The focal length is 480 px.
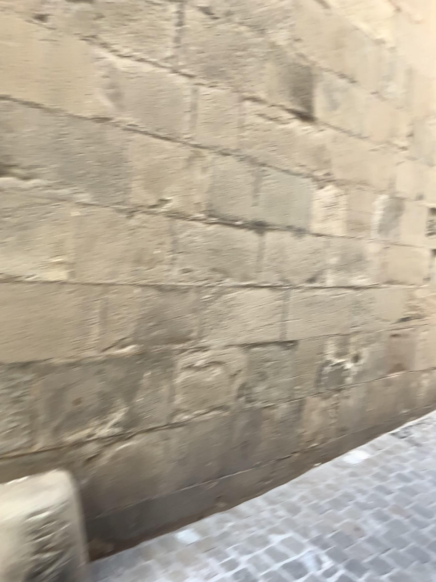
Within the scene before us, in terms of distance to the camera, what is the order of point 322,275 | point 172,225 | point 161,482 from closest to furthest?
point 172,225 → point 161,482 → point 322,275

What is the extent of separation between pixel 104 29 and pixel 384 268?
2.30 metres

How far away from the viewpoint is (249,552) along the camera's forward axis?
215 centimetres

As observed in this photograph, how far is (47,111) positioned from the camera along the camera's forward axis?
1699 millimetres

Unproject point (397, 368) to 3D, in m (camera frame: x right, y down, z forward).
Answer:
(1.33, 0.59, 3.62)

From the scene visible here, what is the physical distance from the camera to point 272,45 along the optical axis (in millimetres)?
2309

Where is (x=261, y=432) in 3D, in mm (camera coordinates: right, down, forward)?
(227, 765, 2598)

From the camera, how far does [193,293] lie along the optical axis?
86.1 inches

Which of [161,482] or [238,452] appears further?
[238,452]

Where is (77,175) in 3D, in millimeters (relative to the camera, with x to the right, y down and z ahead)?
(-525, -423, 1792)

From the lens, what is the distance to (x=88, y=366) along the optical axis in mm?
1921

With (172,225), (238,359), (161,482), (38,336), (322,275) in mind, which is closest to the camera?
(38,336)

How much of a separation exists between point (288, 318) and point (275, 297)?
171 mm

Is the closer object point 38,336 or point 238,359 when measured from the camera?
point 38,336

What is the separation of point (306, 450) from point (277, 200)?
4.97 feet

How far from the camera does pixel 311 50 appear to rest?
249 centimetres

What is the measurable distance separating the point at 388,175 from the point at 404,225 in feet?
1.36

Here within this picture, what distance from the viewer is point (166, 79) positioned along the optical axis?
6.47 feet

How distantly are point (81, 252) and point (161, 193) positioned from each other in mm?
423

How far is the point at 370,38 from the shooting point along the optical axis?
2.84 metres

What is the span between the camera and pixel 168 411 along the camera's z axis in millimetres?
2188

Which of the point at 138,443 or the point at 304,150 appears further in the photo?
the point at 304,150

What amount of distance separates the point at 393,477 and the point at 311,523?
26.8 inches
